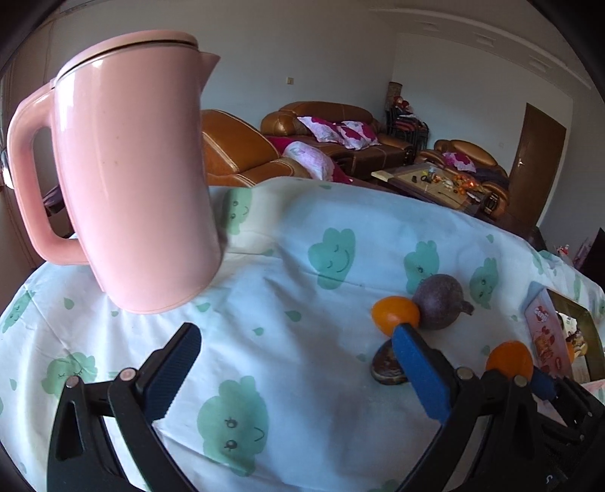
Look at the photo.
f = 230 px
Depth reading at the pink kettle at 136,170, in cm? 11.5 centimeters
Depth reading at the brown fruit at 384,365, in cm? 13.9 centimeters
Depth reading at pixel 281,141, in cm? 123.4 centimeters
